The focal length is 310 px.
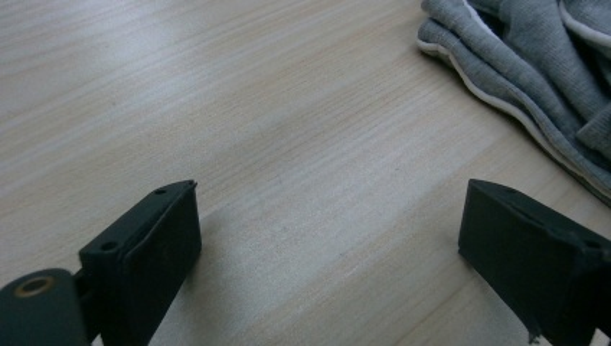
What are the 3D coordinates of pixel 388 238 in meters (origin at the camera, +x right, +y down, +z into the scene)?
(0.027, 0.021, 0.102)

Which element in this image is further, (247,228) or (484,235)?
(247,228)

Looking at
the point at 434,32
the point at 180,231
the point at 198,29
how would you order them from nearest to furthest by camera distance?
the point at 180,231, the point at 434,32, the point at 198,29

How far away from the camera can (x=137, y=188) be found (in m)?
0.110

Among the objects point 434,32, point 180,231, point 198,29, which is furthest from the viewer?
point 198,29

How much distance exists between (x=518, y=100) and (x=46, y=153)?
0.583 ft

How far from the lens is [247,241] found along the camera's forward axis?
0.101 metres

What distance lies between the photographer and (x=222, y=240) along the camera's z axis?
0.101 meters

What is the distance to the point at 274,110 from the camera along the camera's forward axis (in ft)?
0.416

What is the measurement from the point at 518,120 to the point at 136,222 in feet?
0.456

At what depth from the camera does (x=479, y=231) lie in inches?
3.21

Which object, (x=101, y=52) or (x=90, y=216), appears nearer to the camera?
(x=90, y=216)

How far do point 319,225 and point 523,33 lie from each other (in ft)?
0.345

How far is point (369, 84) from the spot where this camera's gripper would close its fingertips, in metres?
0.053

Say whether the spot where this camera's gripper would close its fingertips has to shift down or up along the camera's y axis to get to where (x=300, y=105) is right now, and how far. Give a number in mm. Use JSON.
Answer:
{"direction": "up", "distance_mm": 35}

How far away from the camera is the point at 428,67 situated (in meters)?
0.140

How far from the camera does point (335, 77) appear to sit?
0.446 ft

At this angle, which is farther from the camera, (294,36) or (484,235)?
(294,36)

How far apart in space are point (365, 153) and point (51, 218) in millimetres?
111

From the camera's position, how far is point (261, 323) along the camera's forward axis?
9.0 centimetres

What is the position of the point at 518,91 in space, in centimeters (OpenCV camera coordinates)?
(7.9, -3.0, 11.5)

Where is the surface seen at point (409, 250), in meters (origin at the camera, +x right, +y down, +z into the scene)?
(0.034, 0.025, 0.100)

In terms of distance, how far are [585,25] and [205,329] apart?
157mm

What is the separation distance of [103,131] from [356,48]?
11.3 cm

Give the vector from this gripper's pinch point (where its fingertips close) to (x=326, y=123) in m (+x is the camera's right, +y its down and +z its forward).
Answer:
(-0.001, -0.027, 0.010)

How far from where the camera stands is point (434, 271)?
0.097 metres

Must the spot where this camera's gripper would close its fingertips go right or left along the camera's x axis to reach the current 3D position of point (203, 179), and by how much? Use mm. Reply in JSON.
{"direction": "left", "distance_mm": 46}
